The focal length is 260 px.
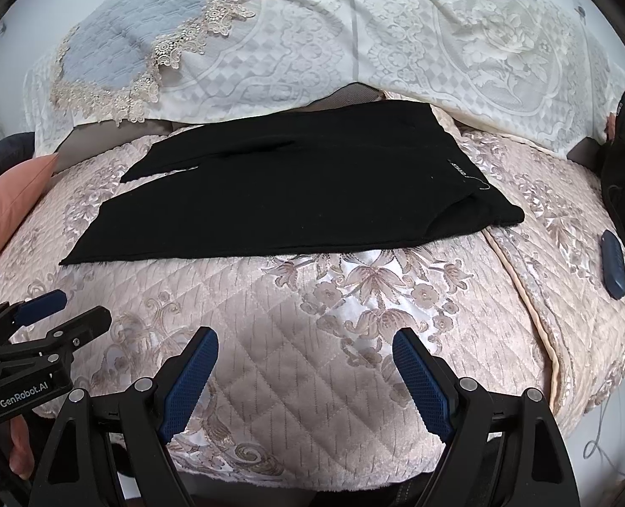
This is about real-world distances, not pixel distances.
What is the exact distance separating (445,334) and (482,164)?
32.2 cm

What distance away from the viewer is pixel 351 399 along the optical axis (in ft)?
0.486

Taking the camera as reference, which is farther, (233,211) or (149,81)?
(149,81)

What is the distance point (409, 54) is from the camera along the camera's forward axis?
39.8cm

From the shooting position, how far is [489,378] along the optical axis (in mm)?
143

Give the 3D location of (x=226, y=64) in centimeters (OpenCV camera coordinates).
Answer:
(-17.9, -41.2, 42.9)

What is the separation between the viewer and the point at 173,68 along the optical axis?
403mm

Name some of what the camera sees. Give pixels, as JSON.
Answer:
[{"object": "pink cushion", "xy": [6, 207]}]

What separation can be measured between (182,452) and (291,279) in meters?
0.166

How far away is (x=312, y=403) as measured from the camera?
0.148 metres

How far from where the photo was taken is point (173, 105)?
0.489 metres

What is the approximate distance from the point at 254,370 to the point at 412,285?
138 millimetres

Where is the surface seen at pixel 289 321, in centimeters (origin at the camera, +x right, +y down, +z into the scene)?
(-1.6, 5.0, 18.6)

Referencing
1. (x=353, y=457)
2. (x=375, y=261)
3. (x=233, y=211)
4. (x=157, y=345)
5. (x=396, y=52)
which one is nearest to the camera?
(x=353, y=457)

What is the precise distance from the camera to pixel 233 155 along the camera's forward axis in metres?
0.358

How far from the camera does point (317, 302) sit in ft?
0.640

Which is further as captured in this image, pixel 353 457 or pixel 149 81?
pixel 149 81

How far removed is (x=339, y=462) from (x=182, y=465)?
0.117 metres
